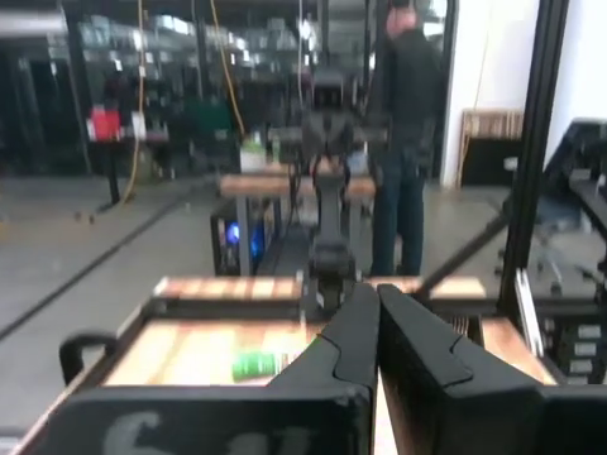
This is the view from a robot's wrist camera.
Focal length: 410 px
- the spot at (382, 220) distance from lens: 84.0 in
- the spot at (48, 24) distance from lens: 148.7 in
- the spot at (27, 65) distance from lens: 153.6 in
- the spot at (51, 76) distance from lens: 155.1 in
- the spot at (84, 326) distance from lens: 89.3 in
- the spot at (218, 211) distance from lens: 104.9 in
